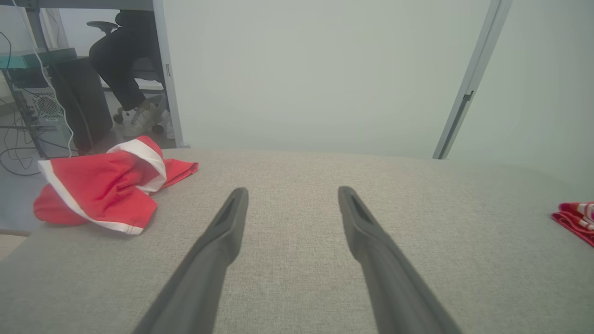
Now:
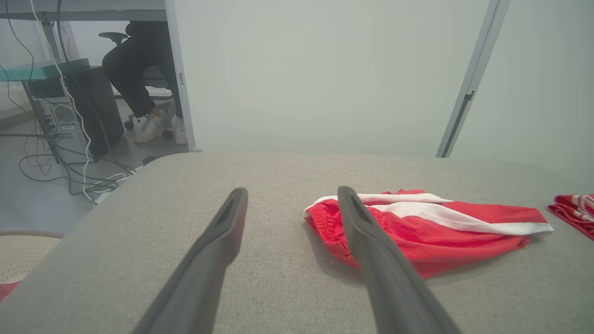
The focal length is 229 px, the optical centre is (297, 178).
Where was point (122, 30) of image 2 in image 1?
[112, 20]
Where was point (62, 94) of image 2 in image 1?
[45, 85]
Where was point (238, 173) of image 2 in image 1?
[221, 172]
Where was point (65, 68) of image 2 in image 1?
[46, 58]
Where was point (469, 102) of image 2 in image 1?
[468, 103]
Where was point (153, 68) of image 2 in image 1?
[143, 60]
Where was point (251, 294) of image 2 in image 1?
[223, 315]
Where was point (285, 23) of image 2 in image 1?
[278, 14]
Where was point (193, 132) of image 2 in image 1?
[180, 127]
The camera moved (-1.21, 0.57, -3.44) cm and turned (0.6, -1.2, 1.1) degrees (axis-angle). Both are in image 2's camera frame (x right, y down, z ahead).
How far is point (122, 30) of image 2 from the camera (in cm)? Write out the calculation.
Match in image 1: (112, 20)
Lens distortion: too large to triangulate
Depth by eye: about 181.9 cm
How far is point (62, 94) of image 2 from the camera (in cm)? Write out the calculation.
Match in image 1: (45, 85)
Lens distortion: too large to triangulate
Depth by eye: about 104.4 cm
